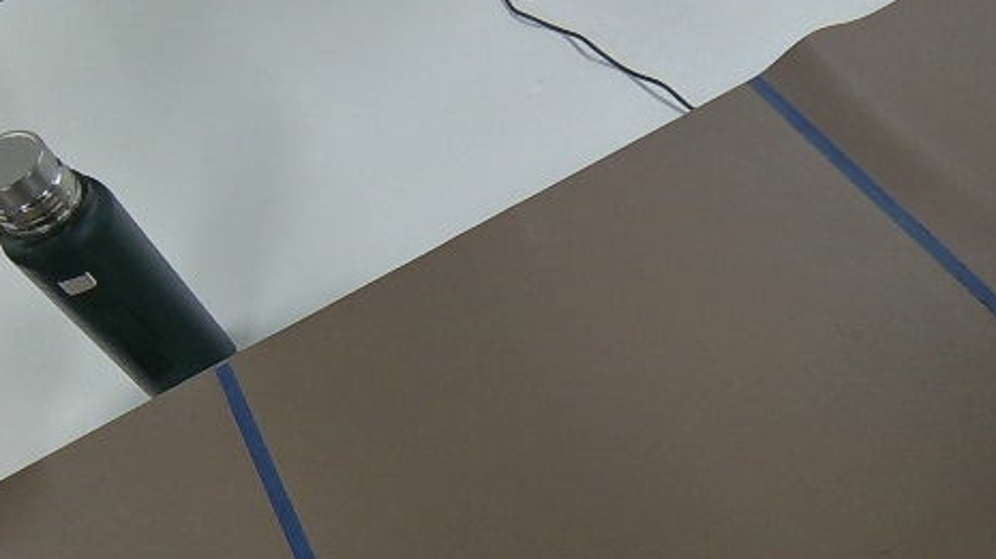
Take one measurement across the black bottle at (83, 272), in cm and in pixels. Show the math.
Actual size ≈ 6.6 cm
Edge pixels: (55, 301), (134, 222)
Apparent size = √((134 - 55)² + (301 - 222)²) = 112 px
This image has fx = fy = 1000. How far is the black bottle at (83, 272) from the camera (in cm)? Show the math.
Distance = focal length × actual size / apparent size = 1000 × 6.6 / 112 = 58.9 cm
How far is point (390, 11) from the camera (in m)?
0.949
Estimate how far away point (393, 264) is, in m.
0.790
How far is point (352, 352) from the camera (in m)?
0.613
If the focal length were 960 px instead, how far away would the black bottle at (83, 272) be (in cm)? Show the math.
Distance = focal length × actual size / apparent size = 960 × 6.6 / 112 = 56.6 cm
